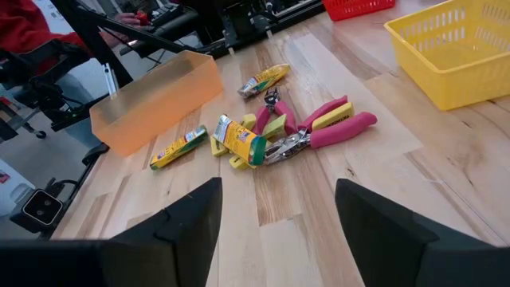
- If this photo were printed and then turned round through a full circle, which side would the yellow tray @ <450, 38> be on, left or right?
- right
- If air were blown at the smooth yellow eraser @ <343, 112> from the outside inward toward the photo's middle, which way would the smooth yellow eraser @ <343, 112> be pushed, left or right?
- left
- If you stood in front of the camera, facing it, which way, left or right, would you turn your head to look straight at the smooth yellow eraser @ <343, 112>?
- left
